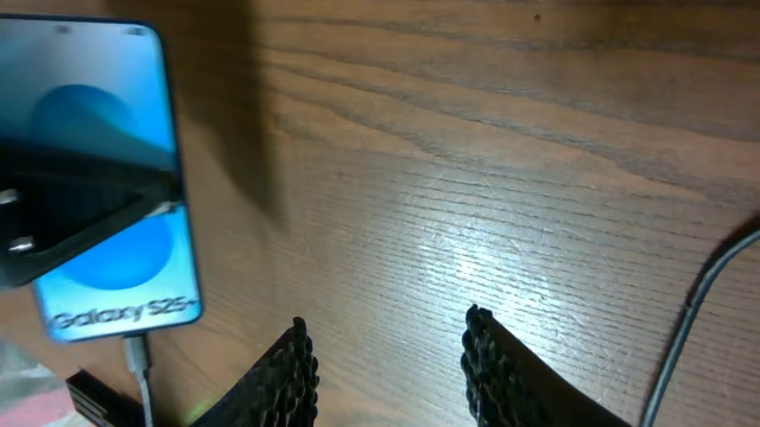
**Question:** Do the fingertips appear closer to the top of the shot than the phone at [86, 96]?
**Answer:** No.

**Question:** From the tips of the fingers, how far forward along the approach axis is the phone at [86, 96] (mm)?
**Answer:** That'd be 109mm.

